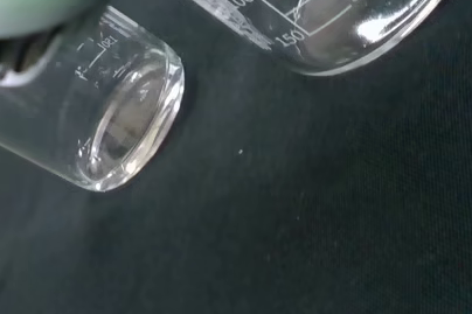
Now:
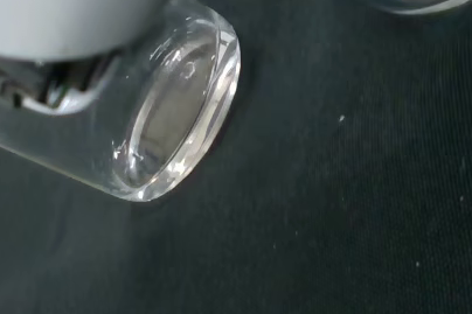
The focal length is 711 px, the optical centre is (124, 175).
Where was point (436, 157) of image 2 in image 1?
[292, 187]
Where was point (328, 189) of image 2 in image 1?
[227, 200]
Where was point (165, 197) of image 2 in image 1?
[117, 190]
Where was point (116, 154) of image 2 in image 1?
[80, 151]
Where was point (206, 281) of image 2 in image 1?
[138, 258]
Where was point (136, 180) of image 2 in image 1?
[95, 174]
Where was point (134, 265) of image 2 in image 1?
[87, 241]
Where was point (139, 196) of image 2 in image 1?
[97, 187]
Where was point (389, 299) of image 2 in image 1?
[250, 280]
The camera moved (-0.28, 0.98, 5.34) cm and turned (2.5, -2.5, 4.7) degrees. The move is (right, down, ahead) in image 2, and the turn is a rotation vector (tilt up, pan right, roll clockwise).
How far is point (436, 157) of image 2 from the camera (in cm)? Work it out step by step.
In image 1: (292, 187)
Lens distortion: small
Corrected for the turn = (292, 187) rotated by (-2.5, 2.5, -4.7) degrees = (327, 203)
Parallax in x = 327 − 436 = -109 px
Pixels from centre = 327 − 124 = 203 px
Depth = (focal length × move right − pixels from centre × move ahead) / parallax = (711 × (-0.28) − 203 × 5.34) / (-109) = (-199.08 − 1084.02) / (-109) = -1283.1 / (-109) = 11.8 cm
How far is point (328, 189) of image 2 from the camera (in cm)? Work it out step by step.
In image 1: (227, 200)
Lens distortion: small
Corrected for the turn = (227, 200) rotated by (-2.5, 2.5, -4.7) degrees = (262, 222)
Parallax in x = 262 − 328 = -66 px
Pixels from centre = 262 − 124 = 138 px
Depth = (focal length × move right − pixels from centre × move ahead) / parallax = (711 × (-0.28) − 138 × 5.34) / (-66) = (-199.08 − 736.92) / (-66) = -936 / (-66) = 14.2 cm
